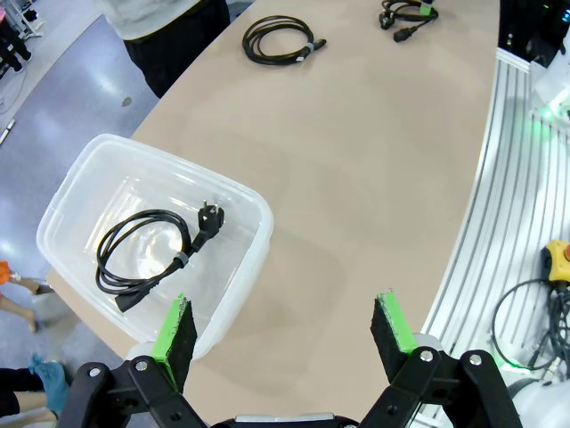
Does the camera see the spot at <65, 139> at a greater distance than the spot at <549, 126>?
[a] Yes
[b] No
a
Does the camera see the spot at <281, 281> at a greater distance than the spot at <436, 92>?
[a] Yes
[b] No
b
depth of the spot at <548, 300>
[a] 31.6 cm
[b] 115.6 cm
[c] 75.0 cm
[d] 48.7 cm
d
Compute the depth of the spot at <241, 81> in camera coordinates.
[a] 148.2 cm
[b] 93.0 cm
[c] 58.4 cm
c
How far from the spot at <436, 92> is the spot at <549, 126>?
[a] 23.1 cm
[b] 44.0 cm
b
The spot at <548, 300> from the spot at <542, 284>, distance?
[a] 7.7 cm
[b] 3.7 cm
[c] 15.9 cm
b
From where this photo was taken, how far away is the spot at <542, 284>?
[a] 28.0 cm
[b] 50.0 cm
b
How far is the spot at <65, 139> to the spot at <281, 281>?
[a] 105.8 cm
[b] 466.9 cm
[c] 222.2 cm
c
